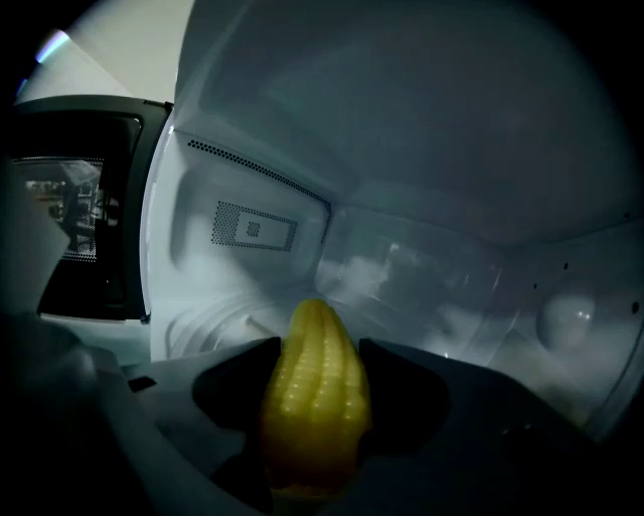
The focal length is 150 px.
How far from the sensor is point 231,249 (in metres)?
0.193

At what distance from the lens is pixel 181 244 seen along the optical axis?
136mm

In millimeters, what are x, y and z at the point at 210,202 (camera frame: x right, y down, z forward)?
(-132, -72, 151)

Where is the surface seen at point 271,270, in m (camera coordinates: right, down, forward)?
(-0.088, 0.013, 0.253)

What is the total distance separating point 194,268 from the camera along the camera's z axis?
0.506ft

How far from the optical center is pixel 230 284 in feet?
0.649

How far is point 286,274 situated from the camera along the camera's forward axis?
27.6 cm

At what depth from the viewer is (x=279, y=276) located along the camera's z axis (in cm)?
26.5

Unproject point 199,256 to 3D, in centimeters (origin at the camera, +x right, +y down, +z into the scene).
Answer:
(-15.1, -0.8, 15.8)

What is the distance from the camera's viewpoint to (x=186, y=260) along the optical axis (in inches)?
5.68

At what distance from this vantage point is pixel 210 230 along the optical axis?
163 mm

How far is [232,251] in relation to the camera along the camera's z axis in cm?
19.5
